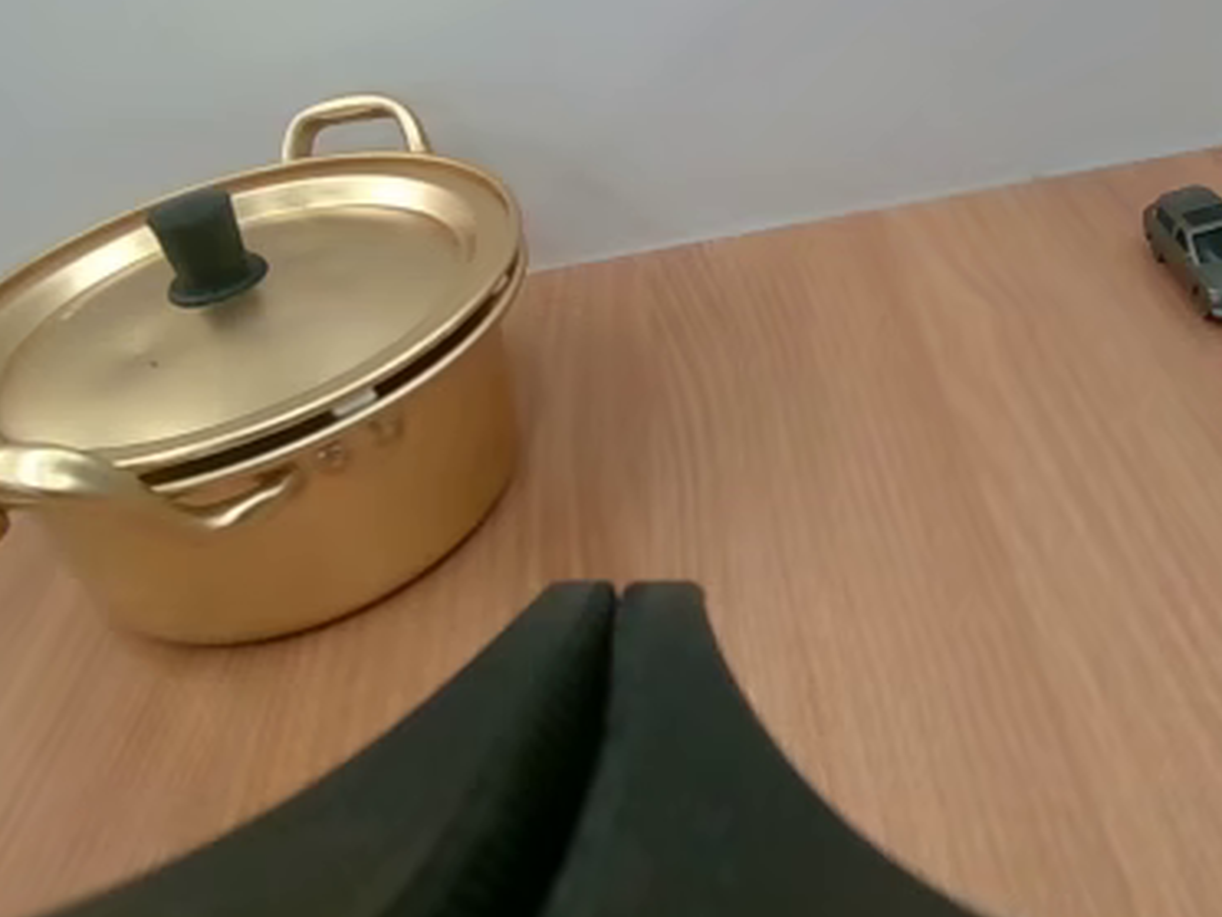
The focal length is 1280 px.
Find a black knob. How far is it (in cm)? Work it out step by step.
Pixel: (195, 225)
Edge pixels: (189, 196), (223, 296)
Apparent size = √((223 − 189)² + (296 − 196)²) = 106 px
Real size ≈ 2.8 cm
Depth = focal length × real size ÷ apparent size = 1280 × 2.8 ÷ 106 = 33.8 cm
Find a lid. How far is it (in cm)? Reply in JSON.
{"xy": [208, 317], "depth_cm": 34.3}
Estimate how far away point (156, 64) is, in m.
0.454
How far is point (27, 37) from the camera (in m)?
0.445
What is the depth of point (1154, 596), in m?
0.305
